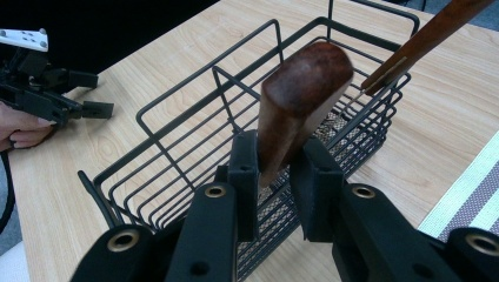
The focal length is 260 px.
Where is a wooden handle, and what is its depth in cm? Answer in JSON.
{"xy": [452, 14], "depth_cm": 9.6}
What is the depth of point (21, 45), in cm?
29.4
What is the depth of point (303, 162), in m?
0.087
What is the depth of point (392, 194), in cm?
23.7
